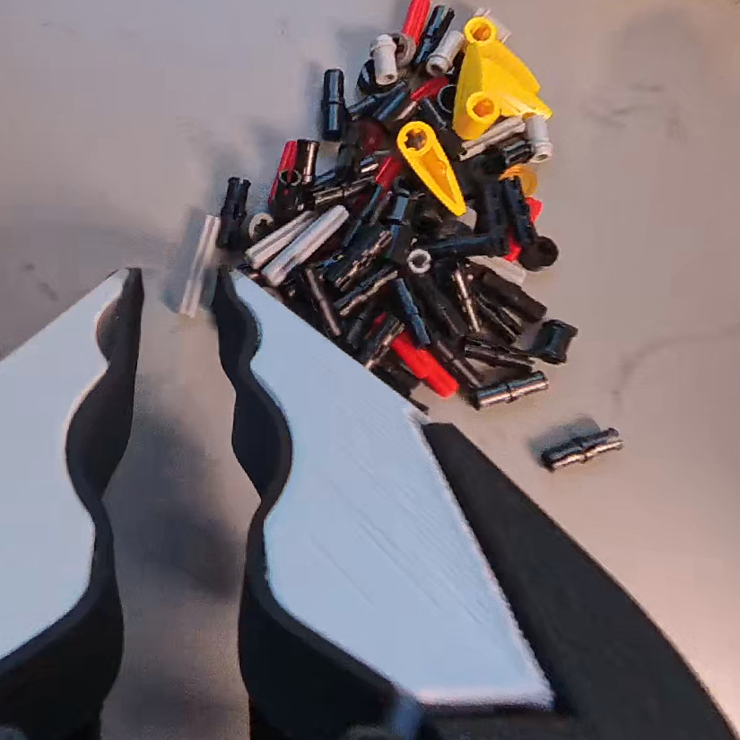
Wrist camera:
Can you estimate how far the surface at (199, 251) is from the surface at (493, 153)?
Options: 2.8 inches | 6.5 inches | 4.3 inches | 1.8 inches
2.8 inches
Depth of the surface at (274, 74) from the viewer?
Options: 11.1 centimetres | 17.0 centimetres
17.0 centimetres
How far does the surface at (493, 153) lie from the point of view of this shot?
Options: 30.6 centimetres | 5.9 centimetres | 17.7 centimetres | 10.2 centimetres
17.7 centimetres
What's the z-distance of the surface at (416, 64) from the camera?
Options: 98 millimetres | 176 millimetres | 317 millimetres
176 millimetres
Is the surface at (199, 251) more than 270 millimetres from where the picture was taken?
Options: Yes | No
No
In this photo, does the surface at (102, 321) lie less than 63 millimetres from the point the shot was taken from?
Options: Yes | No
No
